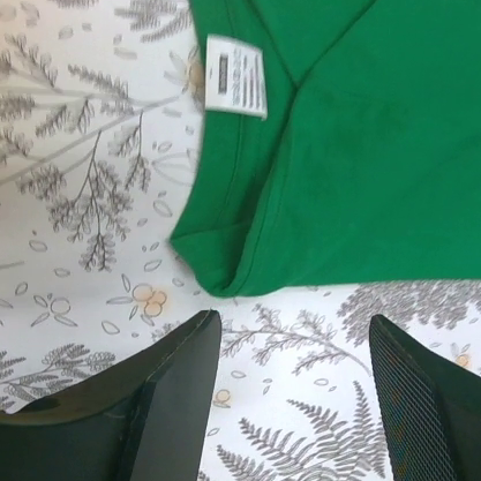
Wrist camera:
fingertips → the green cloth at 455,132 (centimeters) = 16
